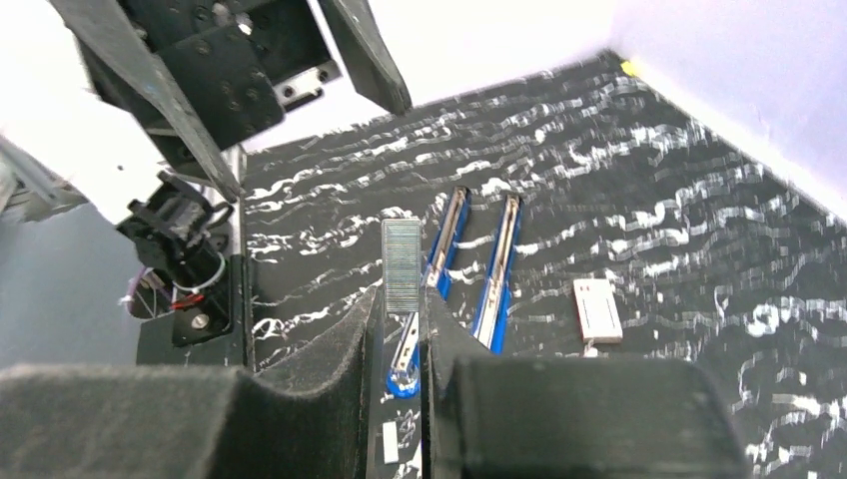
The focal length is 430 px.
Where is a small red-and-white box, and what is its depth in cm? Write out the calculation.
Position in the image: (597, 309)
Opposite edges: (591, 279), (604, 344)
Span in pixels = sqrt((604 - 591)^2 + (344 - 279)^2) = 66 px
Real span: about 7.4 cm
Distance = focal length * real span / span in pixels = 430 * 7.4 / 66 = 48.2 cm
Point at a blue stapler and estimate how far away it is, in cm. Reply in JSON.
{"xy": [497, 272], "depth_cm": 48.9}
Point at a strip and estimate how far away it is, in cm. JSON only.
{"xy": [402, 264], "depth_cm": 14.8}
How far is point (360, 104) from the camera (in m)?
0.776
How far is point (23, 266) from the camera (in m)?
0.626
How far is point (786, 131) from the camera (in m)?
0.569
